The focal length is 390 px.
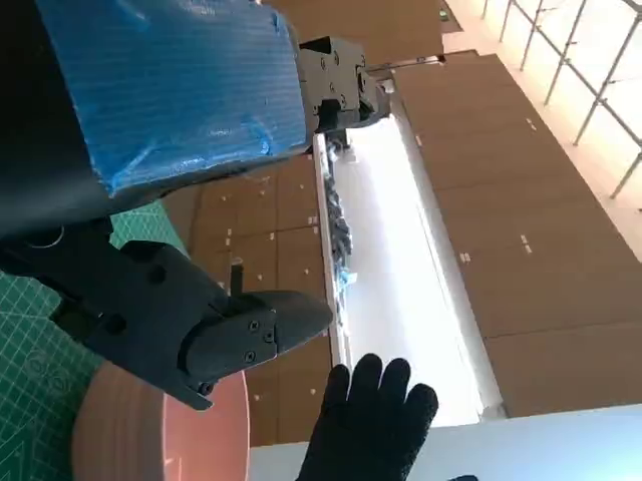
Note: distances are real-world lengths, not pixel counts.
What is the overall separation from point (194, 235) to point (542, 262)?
194.3 centimetres

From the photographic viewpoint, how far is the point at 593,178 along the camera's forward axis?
260.7 centimetres

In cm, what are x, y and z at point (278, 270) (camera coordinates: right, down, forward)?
(-22.3, 14.6, 213.3)

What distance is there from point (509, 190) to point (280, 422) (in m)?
1.83

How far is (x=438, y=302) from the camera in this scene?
2.26 meters

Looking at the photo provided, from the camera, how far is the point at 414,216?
2644 millimetres

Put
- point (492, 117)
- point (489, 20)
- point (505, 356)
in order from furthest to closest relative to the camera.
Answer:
point (489, 20) > point (492, 117) > point (505, 356)

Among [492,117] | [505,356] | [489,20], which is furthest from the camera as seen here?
[489,20]

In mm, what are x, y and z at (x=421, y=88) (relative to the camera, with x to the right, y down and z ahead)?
(806, -1219, 3090)

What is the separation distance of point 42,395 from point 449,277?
2.13 metres

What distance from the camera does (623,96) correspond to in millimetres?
2714

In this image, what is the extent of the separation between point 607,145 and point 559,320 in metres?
1.66

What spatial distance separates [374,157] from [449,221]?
0.97m

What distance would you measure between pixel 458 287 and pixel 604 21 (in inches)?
93.50

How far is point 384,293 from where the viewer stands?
2350mm

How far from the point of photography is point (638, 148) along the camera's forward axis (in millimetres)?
2586

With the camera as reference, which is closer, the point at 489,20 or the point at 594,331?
the point at 594,331

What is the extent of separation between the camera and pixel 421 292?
2.32 m

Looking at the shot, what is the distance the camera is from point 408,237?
255.5 cm

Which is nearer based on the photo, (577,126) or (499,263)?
(499,263)

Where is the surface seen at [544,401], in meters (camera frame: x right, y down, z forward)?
(0.952, 0.672, 1.652)

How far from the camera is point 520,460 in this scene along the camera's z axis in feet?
2.76

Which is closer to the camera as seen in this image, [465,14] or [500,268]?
[500,268]
